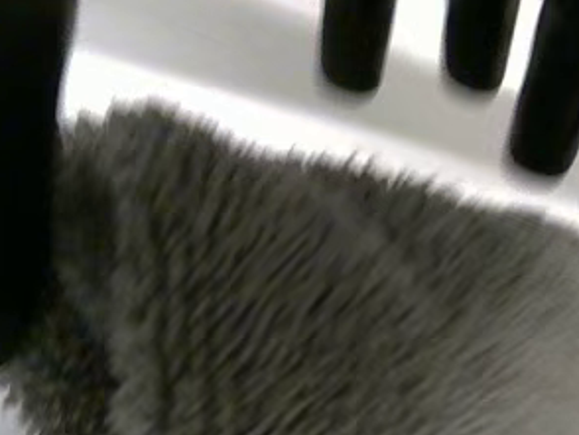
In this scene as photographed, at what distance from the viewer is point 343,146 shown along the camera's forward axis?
13.98 inches

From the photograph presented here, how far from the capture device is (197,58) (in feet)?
1.199

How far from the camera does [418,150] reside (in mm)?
375

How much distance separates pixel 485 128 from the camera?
416 mm

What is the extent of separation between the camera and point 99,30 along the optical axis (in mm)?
352

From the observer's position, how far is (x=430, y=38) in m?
0.473

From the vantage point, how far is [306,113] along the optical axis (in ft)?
1.199
